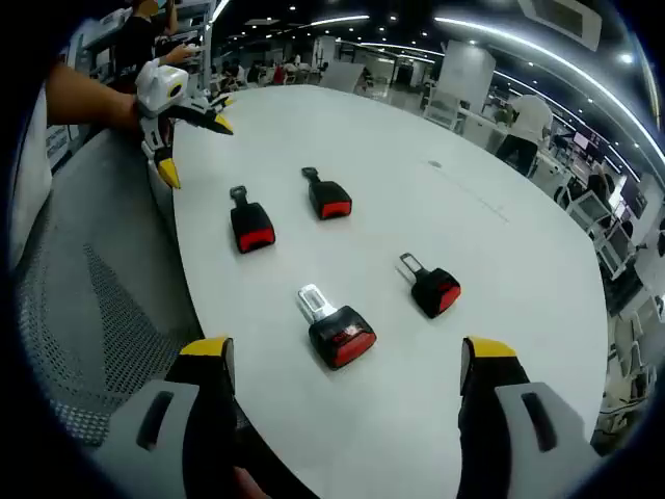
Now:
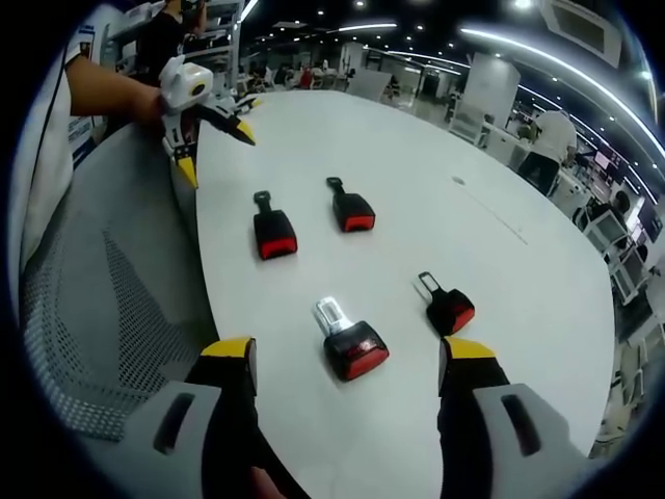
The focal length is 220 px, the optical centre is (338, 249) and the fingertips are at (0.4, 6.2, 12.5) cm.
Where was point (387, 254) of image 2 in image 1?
[366, 238]
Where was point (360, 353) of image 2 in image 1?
[346, 339]
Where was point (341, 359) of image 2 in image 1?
[327, 346]
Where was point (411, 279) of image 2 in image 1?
[393, 261]
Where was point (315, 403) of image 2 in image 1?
[305, 394]
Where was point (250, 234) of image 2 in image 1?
[228, 229]
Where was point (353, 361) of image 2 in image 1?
[340, 347]
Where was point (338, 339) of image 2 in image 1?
[323, 326]
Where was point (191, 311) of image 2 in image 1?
[178, 318]
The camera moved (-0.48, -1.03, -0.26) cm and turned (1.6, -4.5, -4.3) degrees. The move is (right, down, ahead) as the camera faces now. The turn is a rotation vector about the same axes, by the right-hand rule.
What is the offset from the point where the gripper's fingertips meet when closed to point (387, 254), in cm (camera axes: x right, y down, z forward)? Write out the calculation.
Same point in image 1: (366, 238)
Lens distortion: small
With the camera's turn undone = (366, 238) rotated by (-1.6, 4.5, 4.3) degrees = (384, 247)
Parallax in y = 247 - 254 = -7 px, too small to triangulate
Estimated depth ~ 32.8 cm
Right of the camera = (x - centre x) * depth / focal length = (387 - 338) * 32.8 / 220 = 7.3 cm
Down from the camera = (y - centre y) * depth / focal length = (254 - 249) * 32.8 / 220 = 0.7 cm
Offset = (right, down, depth) - fingertips = (7.3, 0.7, 32.8) - (0.4, 6.2, 12.5) = (6.9, -5.5, 20.3) cm
Between the fingers? no
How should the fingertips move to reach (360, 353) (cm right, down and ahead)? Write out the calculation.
Same point in image 1: (346, 339)
Lens distortion: small
With the camera's turn undone = (346, 339) rotated by (-1.6, 4.5, 4.3) degrees = (356, 348)
Parallax in y = 348 - 353 = -5 px, too small to triangulate
Estimated depth ~ 19.0 cm
Right of the camera ~ 2.0 cm
Down from the camera ~ 9.8 cm
Offset = (right, down, depth) - fingertips = (2.0, 9.8, 19.0) - (0.4, 6.2, 12.5) = (1.6, 3.6, 6.5) cm
Between the fingers? no
